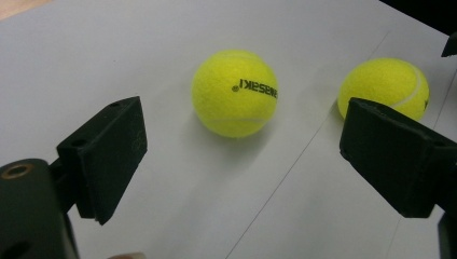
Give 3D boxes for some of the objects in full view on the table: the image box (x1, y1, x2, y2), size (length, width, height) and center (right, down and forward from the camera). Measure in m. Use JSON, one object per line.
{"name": "yellow tennis ball", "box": [192, 50, 278, 138], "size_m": [0.059, 0.049, 0.064], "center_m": [0.002, -0.018, 0.177]}

